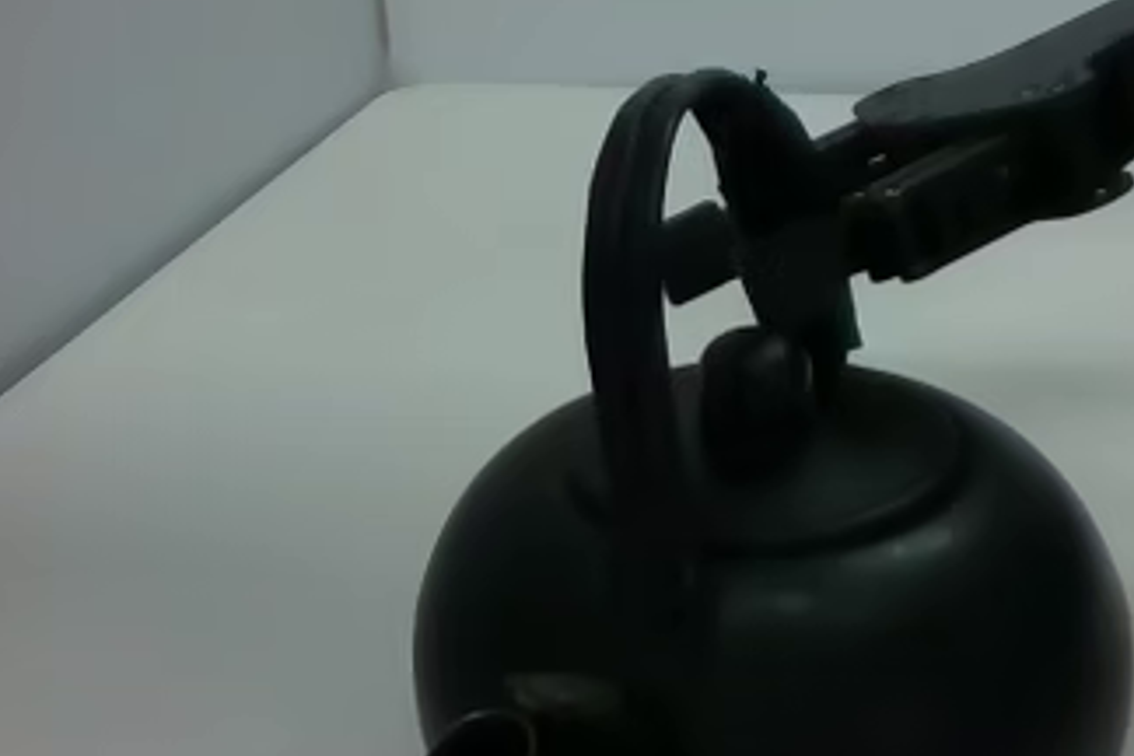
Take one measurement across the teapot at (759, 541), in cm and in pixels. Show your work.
Physical size ≈ 12.1 cm
Edges: (517, 441), (1128, 695)
Size in the image = √((1128 − 517)² + (695 − 441)²) = 662 px
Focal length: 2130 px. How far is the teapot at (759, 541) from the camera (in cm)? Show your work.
Distance from the camera = focal length × physical size ÷ size in the image = 2130 × 12.1 ÷ 662 = 38.9 cm
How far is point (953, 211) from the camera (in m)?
0.431
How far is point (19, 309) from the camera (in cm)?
67.1
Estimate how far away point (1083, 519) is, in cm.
39.7
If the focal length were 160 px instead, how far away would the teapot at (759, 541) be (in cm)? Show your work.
Distance from the camera = focal length × physical size ÷ size in the image = 160 × 12.1 ÷ 662 = 2.9 cm
